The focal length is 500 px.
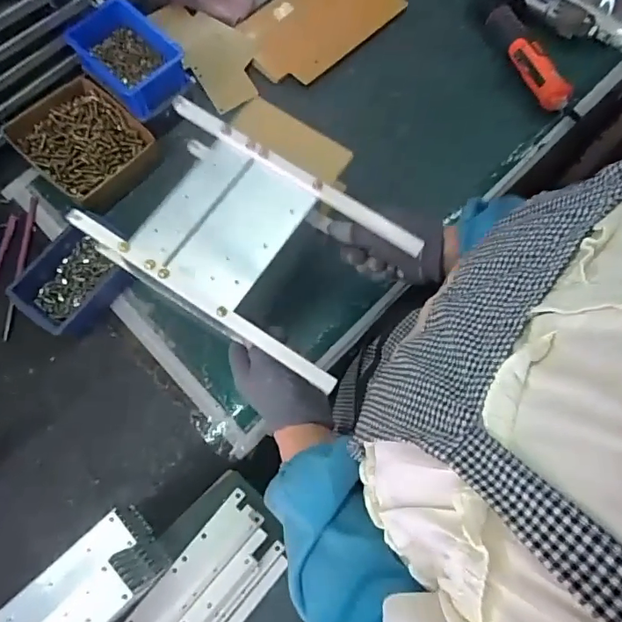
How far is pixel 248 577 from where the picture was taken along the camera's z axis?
52.4 centimetres

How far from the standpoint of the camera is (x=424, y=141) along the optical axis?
75.8 cm

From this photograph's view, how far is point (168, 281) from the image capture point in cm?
45.2

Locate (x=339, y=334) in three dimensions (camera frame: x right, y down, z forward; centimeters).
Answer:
(3.6, 3.0, 63.2)

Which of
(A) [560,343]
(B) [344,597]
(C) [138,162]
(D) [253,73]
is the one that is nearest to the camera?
(A) [560,343]

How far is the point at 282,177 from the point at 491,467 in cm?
35.8

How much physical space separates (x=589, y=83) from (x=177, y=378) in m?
0.766

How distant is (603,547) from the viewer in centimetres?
17.5

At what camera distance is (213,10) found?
0.785 meters

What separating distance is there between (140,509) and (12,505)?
0.497ft

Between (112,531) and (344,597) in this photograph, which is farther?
(112,531)

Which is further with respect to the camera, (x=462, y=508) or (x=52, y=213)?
(x=52, y=213)

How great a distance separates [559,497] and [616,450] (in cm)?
2.9

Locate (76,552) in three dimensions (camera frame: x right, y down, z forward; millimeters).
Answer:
(-235, 242, 498)

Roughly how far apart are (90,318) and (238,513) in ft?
0.956

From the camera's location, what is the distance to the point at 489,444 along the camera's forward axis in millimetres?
234

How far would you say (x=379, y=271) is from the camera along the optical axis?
53.5 cm

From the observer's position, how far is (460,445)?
9.62 inches

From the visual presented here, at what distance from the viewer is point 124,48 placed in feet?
2.289

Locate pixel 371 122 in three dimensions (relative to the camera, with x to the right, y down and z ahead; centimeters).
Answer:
(9.1, -28.5, 75.0)

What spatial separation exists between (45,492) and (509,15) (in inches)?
36.10

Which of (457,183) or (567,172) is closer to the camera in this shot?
(457,183)

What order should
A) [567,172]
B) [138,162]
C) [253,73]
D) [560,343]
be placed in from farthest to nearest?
[567,172] > [253,73] > [138,162] > [560,343]
